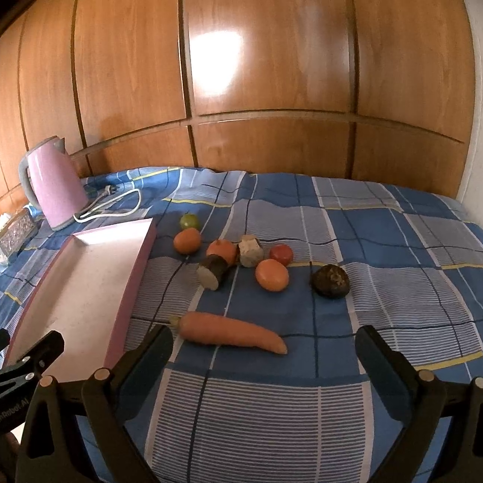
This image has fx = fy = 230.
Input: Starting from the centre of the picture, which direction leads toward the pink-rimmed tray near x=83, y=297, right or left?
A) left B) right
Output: A)
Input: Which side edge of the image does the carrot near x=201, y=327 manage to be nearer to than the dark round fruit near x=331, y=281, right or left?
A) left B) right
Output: A)
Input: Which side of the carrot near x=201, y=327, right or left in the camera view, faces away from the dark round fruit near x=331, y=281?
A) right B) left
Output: B)
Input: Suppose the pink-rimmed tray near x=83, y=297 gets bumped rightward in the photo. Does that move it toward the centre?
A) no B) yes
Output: B)
